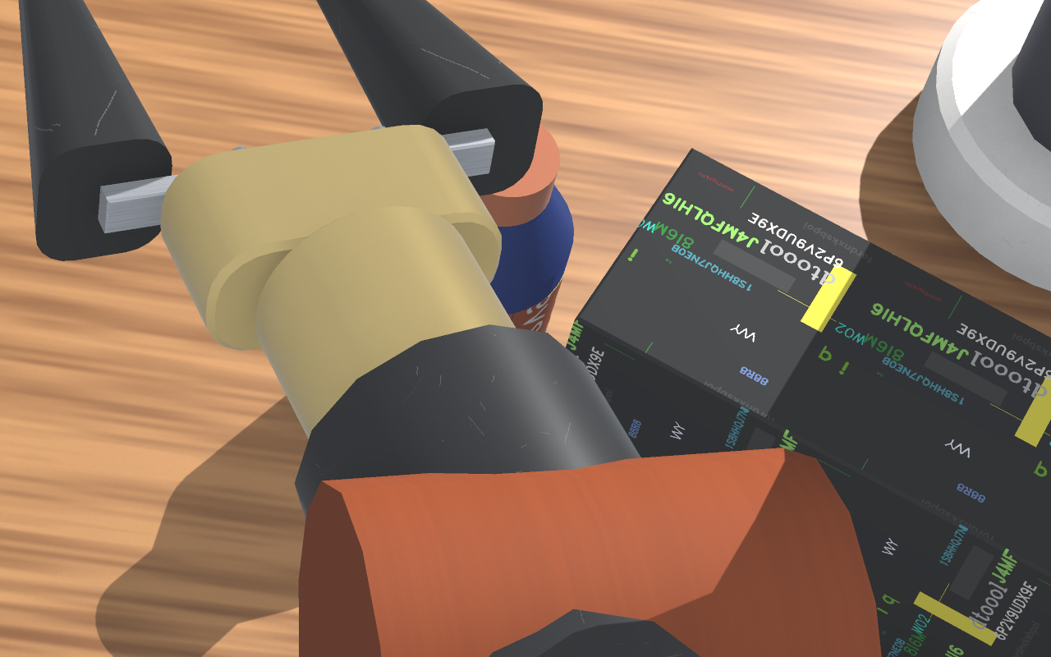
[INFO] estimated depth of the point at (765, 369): 29 in.
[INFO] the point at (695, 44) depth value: 39 in.
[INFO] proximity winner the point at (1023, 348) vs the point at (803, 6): The point at (1023, 348).
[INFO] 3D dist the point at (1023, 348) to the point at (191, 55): 12 in.
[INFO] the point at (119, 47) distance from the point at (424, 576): 17 in.
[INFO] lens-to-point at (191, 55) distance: 37 in.
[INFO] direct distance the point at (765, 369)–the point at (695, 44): 11 in.
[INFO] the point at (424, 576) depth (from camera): 22 in.
